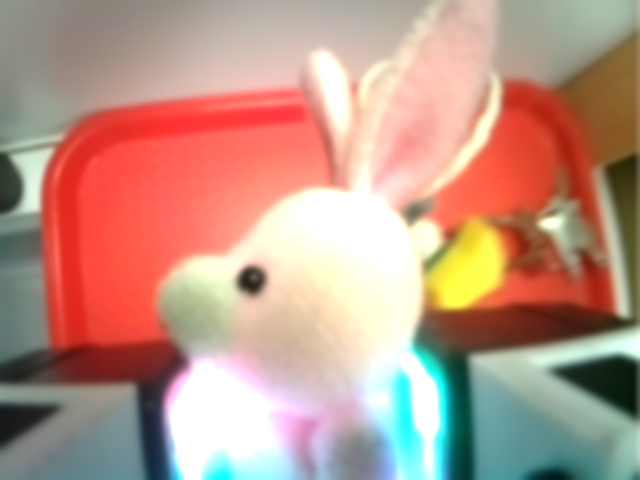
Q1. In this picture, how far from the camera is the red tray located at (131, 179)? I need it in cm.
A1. 22.3

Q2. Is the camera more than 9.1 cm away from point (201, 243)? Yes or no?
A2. Yes

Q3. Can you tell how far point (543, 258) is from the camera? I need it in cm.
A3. 24.6

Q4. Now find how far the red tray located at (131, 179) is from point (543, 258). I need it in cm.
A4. 31.1

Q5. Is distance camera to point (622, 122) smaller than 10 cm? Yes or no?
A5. No

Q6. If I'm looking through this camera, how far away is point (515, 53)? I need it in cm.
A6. 22.3

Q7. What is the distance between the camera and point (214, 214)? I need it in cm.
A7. 22.6

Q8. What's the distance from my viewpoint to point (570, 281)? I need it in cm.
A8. 25.2

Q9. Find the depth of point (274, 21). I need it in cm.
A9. 18.1

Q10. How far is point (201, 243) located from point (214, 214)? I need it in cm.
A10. 2.2

